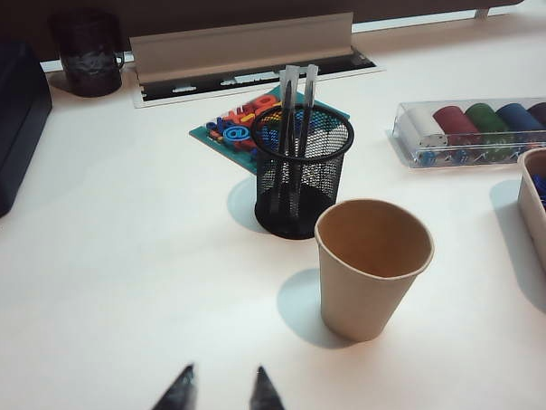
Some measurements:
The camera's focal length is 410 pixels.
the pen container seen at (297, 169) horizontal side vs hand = Right
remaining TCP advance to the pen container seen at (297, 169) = 25.0 centimeters
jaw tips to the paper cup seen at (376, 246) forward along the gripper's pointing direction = 20.5 centimeters
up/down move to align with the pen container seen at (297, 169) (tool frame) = 4.9 centimeters down
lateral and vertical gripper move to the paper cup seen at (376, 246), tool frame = 9.4 centimeters right, 9.5 centimeters down
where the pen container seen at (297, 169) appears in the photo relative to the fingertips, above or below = Above
